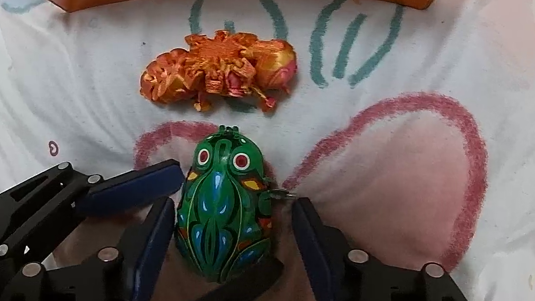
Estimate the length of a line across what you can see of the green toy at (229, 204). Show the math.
True size ≈ 3.6 cm
Edges: (180, 202), (270, 206)
Size in the image = sqrt((270 - 180)^2 + (206 - 202)^2) = 90 px
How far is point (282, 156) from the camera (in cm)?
10.9
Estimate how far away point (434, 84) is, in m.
0.086
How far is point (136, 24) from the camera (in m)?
0.133
